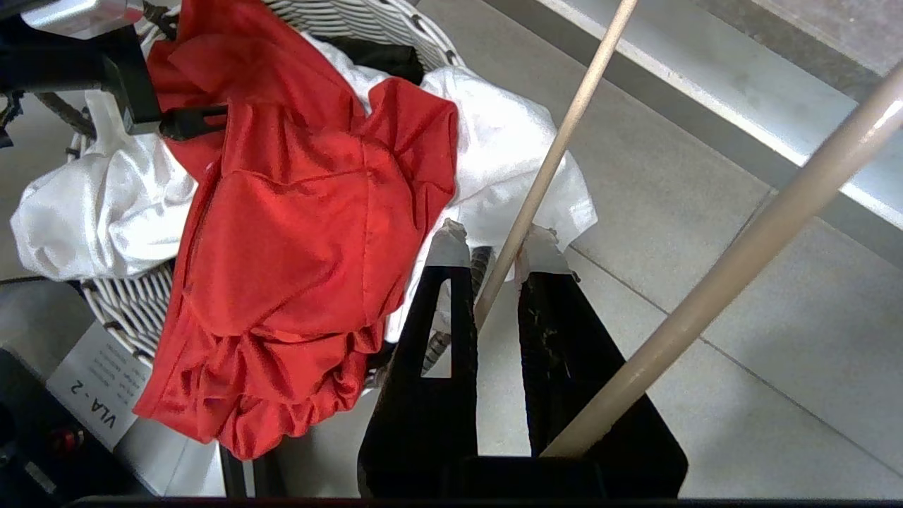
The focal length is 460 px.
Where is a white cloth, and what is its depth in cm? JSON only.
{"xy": [101, 212], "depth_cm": 36.2}
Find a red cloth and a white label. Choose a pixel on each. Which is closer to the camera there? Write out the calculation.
Red cloth: pixel (324, 177), depth ≈ 27.3 cm
White label: pixel (99, 379), depth ≈ 45.8 cm
Depths: 27.3 < 45.8
Closer to the camera: red cloth
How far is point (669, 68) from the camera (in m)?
0.568
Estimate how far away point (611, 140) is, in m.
0.662
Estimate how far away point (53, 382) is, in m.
0.466
